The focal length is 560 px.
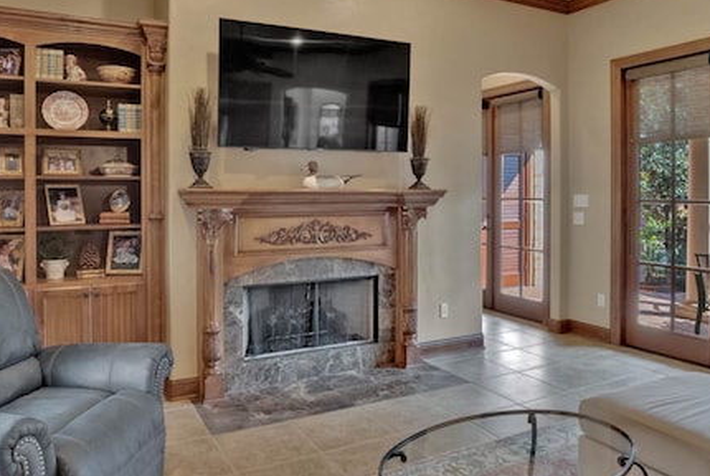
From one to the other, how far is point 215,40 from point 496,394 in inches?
116

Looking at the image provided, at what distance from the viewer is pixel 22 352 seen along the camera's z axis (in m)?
2.45

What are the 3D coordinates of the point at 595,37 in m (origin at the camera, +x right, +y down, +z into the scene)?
(2.12, -1.78, 4.89)

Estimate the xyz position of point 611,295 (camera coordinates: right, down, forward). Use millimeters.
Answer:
(2193, 476, 4907)

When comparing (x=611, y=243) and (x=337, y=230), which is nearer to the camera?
(x=337, y=230)

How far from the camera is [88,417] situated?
6.90 feet

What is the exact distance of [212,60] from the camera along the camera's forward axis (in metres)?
3.54

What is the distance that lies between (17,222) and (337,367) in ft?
7.62

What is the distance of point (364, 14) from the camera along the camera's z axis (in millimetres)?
4077

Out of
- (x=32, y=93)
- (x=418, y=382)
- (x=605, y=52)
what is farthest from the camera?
(x=605, y=52)

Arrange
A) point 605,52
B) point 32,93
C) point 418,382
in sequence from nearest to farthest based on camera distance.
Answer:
point 32,93
point 418,382
point 605,52

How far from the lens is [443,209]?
180 inches

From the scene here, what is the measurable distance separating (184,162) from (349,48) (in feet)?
4.60

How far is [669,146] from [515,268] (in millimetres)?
1998

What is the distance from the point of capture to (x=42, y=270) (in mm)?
3564

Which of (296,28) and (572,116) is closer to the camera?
(296,28)

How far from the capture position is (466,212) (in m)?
4.68

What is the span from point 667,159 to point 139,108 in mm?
4013

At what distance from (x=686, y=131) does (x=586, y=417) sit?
2.99 meters

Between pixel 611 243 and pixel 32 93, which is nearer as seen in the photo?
pixel 32 93

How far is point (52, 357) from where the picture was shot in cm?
254

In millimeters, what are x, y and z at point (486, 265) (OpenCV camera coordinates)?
(1458, 291, 6321)

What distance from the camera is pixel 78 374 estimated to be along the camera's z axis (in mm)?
2477
